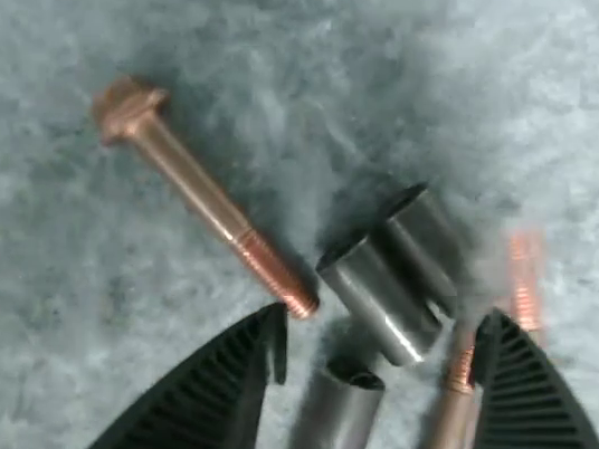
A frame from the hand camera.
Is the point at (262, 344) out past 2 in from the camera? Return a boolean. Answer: True
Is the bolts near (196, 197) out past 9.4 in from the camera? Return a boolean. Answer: False
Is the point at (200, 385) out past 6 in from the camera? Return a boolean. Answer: False
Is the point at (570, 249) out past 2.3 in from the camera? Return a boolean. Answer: True
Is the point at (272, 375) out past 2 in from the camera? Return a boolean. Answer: True
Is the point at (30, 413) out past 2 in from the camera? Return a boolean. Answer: True
